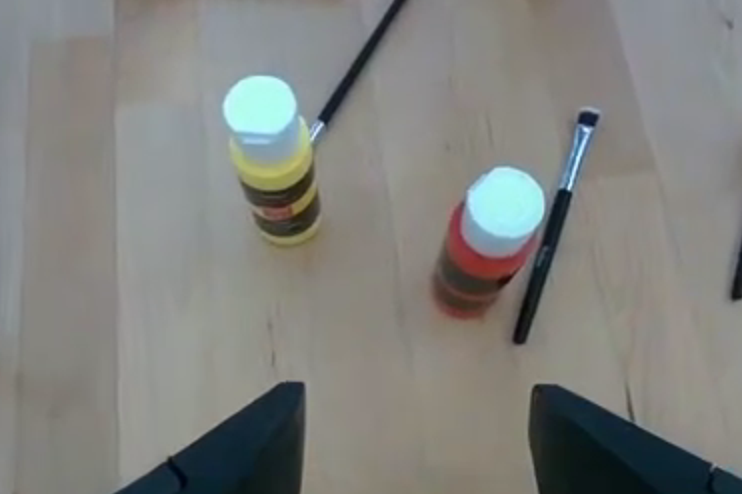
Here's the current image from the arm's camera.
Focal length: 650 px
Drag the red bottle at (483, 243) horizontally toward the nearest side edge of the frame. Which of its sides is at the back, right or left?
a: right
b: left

b: left

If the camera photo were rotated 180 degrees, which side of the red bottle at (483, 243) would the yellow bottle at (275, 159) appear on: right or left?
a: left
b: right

b: right

